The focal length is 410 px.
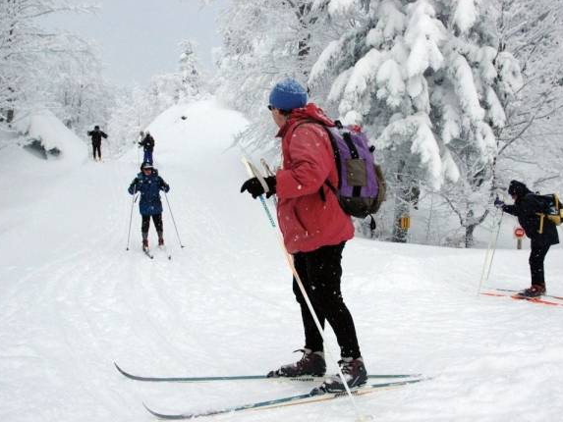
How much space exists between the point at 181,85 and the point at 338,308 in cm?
6390

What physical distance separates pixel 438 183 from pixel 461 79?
2.45 meters

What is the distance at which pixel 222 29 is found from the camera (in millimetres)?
14410

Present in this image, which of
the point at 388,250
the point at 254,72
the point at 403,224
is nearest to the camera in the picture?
the point at 388,250

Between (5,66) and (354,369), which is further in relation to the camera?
(5,66)

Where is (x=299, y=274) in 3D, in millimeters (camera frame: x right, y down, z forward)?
(141, 506, 3271)

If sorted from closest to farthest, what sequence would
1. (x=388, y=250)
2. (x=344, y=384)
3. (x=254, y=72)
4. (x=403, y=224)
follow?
(x=344, y=384), (x=388, y=250), (x=403, y=224), (x=254, y=72)

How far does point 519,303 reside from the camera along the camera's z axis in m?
6.02

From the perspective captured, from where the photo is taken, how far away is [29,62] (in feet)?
55.9

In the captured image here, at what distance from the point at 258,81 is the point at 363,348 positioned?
11.7 metres

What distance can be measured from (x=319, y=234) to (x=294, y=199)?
31 centimetres

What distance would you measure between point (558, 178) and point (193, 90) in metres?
55.9

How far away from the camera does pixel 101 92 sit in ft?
160

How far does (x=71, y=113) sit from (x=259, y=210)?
37.4 metres

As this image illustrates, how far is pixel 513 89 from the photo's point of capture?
10.5 m

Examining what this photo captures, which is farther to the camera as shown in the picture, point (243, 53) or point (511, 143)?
point (243, 53)

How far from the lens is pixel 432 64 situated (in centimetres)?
911

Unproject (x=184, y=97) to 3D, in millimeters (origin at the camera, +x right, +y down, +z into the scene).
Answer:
(-14061, -16395, 59757)

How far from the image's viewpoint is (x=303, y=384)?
3.35 metres

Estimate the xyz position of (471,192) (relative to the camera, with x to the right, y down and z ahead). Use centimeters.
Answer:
(524, -50, 1132)

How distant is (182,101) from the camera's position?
189 feet

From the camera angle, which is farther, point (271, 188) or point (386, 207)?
point (386, 207)

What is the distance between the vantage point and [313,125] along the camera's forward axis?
2.87 m
